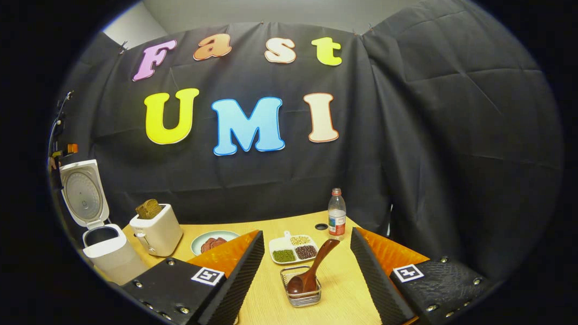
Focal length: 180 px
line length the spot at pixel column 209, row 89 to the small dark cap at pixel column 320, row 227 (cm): 94.0
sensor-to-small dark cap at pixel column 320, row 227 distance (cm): 67.6
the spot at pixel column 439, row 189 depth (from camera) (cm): 55.9
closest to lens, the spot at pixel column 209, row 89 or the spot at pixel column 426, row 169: spot at pixel column 426, row 169
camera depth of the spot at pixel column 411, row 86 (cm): 64.0
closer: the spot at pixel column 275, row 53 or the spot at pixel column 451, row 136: spot at pixel column 451, row 136
